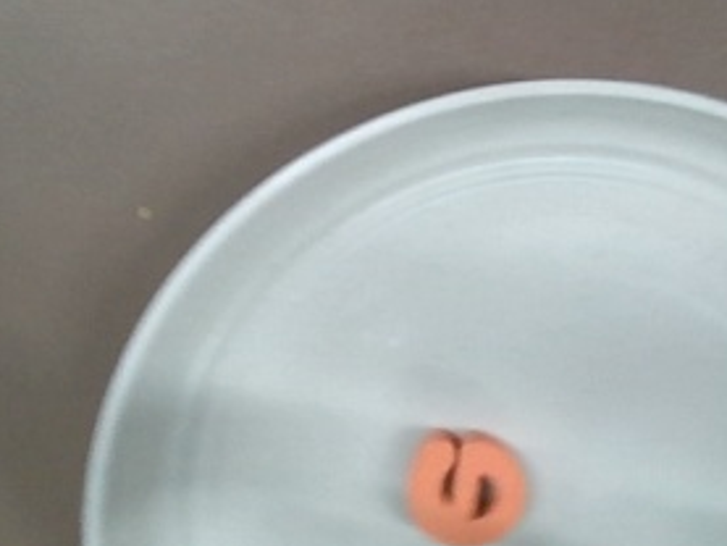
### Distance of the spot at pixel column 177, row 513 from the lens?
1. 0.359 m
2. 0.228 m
2

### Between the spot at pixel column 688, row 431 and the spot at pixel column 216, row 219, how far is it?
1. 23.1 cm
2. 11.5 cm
2

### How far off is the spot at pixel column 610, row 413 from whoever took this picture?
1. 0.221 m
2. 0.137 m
1

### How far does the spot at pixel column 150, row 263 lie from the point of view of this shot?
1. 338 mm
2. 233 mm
2

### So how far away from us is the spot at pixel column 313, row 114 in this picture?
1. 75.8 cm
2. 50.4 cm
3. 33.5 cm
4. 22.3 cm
4

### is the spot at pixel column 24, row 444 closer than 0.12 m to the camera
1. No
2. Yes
1

